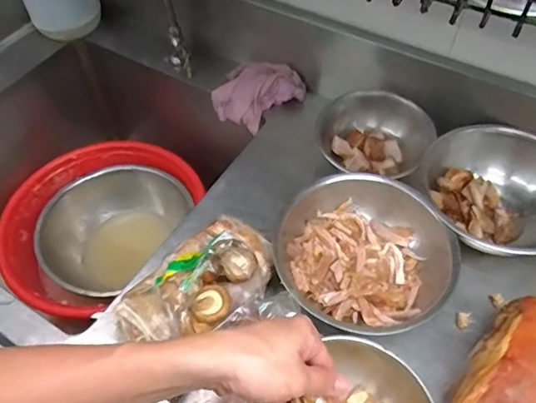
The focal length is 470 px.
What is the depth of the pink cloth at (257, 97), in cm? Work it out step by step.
Opposite edges: (220, 120), (292, 69)
Physical size ≈ 17.3 cm
Size in pixels = √((292 - 220)² + (120 - 69)²) = 88 px
Depth = focal length · physical size / size in pixels = 470 · 17.3 / 88 = 92.4 cm
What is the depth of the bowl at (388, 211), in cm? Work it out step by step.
Opposite edges: (273, 255), (461, 255)
Physical size ≈ 27.0 cm
Size in pixels = 461 - 273 = 188 px
Depth = focal length · physical size / size in pixels = 470 · 27.0 / 188 = 67.5 cm
